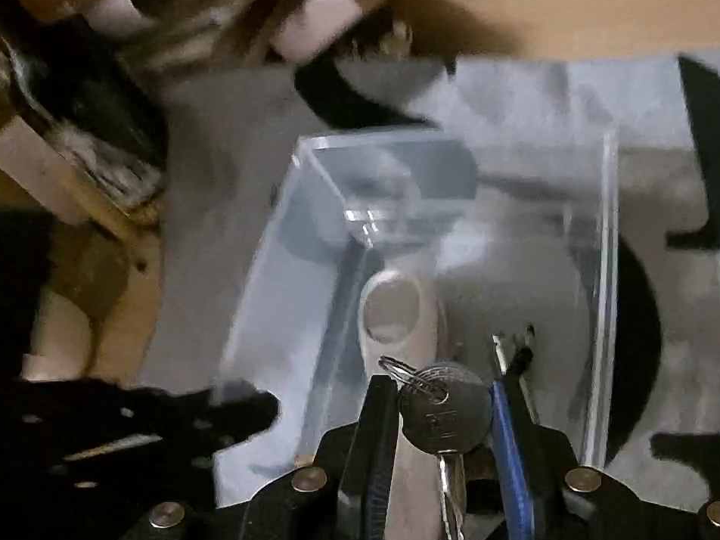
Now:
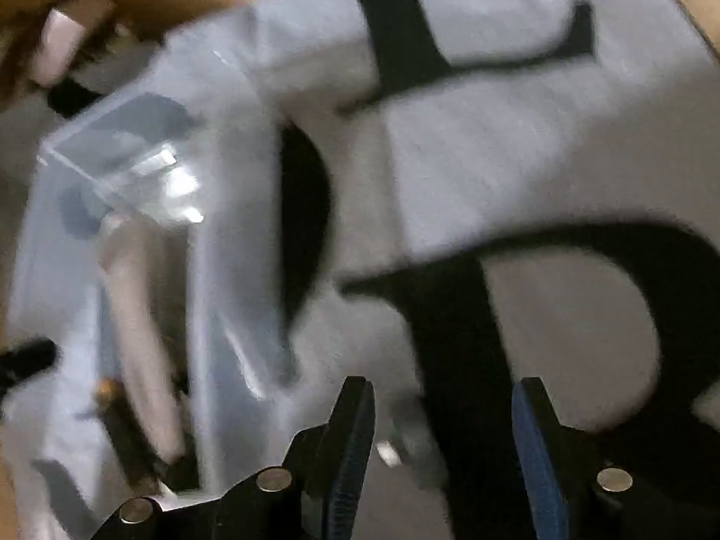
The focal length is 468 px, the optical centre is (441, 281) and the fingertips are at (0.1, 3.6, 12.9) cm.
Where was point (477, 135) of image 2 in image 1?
out of view
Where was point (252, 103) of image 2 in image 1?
[565, 186]
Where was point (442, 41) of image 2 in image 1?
out of view
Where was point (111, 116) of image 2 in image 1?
[415, 144]
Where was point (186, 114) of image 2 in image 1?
[480, 168]
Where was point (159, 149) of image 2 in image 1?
[448, 198]
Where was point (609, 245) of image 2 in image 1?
out of view
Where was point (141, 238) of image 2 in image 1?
[433, 312]
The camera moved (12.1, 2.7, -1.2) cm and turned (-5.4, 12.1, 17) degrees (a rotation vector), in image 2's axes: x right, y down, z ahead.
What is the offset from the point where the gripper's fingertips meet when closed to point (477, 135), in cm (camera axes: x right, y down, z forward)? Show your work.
Match in image 1: out of view, so can't triangulate
Depth ≈ 24.2 cm
Right of the camera ≈ 1.9 cm
Down from the camera ≈ -7.9 cm
Offset = (right, down, depth) − fingertips = (1.9, -7.9, 24.2) − (0.1, 3.6, 12.9) = (1.8, -11.5, 11.3) cm
Is that point where the fingertips would close? no
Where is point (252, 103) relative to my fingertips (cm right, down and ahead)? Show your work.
Match in image 1: (565, 186)
Lens distortion: too large to triangulate
Depth ≈ 24.7 cm
Right of the camera ≈ -11.2 cm
Down from the camera ≈ -10.5 cm
Offset = (right, down, depth) − fingertips = (-11.2, -10.5, 24.7) − (0.1, 3.6, 12.9) = (-11.3, -14.1, 11.8) cm
Is that point where the fingertips would close? no
